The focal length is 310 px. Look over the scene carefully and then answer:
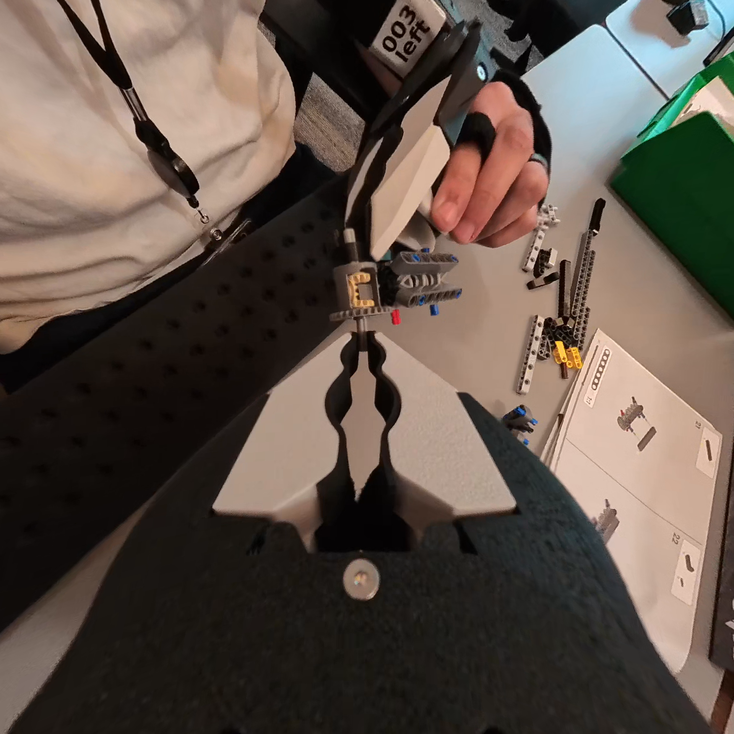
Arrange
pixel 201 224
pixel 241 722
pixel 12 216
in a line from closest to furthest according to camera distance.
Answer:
1. pixel 241 722
2. pixel 12 216
3. pixel 201 224

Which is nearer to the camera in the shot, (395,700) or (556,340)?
(395,700)

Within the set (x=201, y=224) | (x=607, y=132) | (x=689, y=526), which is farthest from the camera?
(x=607, y=132)

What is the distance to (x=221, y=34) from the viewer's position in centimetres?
23.1

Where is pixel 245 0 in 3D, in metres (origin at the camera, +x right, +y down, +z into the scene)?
(-0.092, -0.278, 0.234)

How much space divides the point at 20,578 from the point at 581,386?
0.446m

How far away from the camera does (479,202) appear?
6.27 inches

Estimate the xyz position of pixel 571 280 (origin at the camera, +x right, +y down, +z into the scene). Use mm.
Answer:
(224, -95, 338)

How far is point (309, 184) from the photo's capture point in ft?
1.233

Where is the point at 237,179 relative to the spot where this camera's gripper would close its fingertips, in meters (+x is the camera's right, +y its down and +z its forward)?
(-0.115, -0.153, 0.123)

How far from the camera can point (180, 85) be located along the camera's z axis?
0.216 m

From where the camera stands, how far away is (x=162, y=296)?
21.4 cm

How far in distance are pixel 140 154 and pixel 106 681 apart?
0.889ft

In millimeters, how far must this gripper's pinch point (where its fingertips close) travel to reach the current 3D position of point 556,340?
258

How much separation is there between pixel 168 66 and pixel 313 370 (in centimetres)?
25.5

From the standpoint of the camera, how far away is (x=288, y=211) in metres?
0.252

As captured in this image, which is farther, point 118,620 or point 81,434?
point 81,434

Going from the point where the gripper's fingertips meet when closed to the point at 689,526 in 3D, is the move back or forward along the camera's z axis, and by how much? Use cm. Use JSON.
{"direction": "forward", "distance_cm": 15.6}

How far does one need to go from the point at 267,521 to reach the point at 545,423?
12.20 inches

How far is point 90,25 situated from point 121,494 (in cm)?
25.6

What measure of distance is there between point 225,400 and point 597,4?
144.8cm

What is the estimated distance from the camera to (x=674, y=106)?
1.238ft

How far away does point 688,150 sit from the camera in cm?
32.2

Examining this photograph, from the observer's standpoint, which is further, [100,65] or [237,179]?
[237,179]

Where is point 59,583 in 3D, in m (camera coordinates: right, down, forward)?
(-0.185, 0.131, 0.185)

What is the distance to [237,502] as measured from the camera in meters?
0.065

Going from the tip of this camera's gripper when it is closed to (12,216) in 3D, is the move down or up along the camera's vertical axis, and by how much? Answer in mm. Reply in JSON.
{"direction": "up", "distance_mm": 70}
